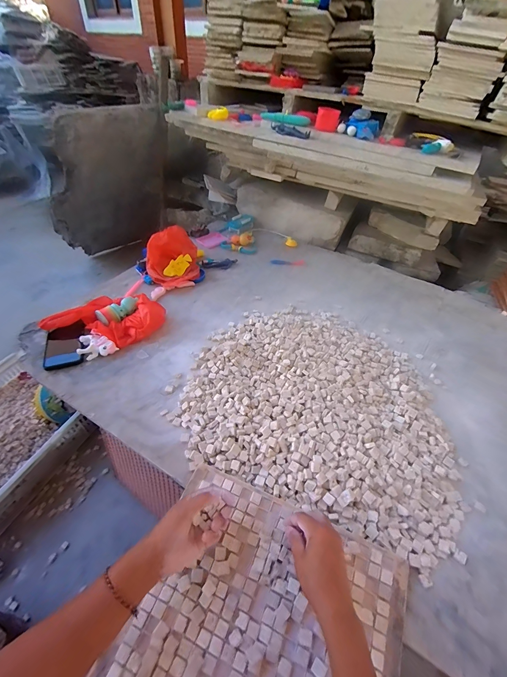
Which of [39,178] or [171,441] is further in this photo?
[39,178]

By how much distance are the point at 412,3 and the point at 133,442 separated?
45.88 inches

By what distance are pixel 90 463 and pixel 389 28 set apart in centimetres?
151.4

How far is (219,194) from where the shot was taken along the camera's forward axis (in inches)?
48.89

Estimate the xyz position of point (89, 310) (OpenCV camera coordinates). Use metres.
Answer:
(-0.433, -0.073, 0.765)

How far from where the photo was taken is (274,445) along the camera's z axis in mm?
516

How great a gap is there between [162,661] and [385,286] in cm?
103.5

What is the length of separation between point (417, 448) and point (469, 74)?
0.901 meters

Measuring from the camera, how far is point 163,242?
912 mm

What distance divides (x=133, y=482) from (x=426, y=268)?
127.8 centimetres

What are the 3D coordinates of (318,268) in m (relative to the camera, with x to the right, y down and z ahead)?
(0.236, -0.255, 1.062)

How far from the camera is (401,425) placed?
1.877 ft

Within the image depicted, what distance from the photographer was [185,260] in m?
0.963

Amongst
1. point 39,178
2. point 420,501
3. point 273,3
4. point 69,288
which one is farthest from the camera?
point 39,178

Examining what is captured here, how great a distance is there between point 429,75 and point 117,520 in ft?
4.959

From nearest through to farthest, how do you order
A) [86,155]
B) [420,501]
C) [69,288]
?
[420,501] → [86,155] → [69,288]

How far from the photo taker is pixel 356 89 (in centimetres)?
90.9

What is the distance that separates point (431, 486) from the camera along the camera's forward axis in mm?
493

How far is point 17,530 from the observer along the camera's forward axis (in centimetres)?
83.4

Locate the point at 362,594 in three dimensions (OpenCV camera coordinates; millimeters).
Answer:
(148, 349, 395)

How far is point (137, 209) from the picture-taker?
169.9 cm

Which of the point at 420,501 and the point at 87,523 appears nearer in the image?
the point at 420,501

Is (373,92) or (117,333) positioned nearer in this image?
(117,333)
